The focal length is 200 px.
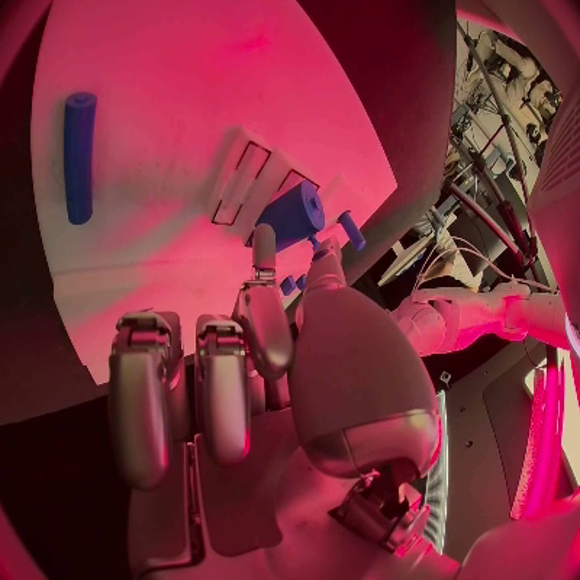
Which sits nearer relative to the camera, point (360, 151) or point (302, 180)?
point (302, 180)

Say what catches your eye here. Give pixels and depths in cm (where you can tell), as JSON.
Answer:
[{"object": "blue rod", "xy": [79, 158]}, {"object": "short blue cylinder", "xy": [297, 215], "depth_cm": 12.5}]

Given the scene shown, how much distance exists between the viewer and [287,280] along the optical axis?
29.5cm

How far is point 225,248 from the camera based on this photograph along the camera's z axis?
7.01 inches

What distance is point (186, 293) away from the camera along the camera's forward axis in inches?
7.58

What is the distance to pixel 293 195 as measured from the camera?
12.5 centimetres

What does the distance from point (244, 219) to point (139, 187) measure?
0.251ft

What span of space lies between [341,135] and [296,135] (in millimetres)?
47

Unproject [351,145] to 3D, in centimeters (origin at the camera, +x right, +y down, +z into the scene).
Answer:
(5.8, -11.0, 16.0)

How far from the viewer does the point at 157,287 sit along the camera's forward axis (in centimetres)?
15.7

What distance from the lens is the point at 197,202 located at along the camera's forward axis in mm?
123

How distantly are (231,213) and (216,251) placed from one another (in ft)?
0.16

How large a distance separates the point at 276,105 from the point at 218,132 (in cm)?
3.8

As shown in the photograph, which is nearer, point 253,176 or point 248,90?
point 248,90

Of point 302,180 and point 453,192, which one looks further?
point 453,192

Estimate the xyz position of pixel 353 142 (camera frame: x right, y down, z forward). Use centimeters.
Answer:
(5.9, -11.2, 15.9)

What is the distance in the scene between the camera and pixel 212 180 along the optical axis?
11.7 centimetres

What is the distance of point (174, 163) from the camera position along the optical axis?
0.09 metres
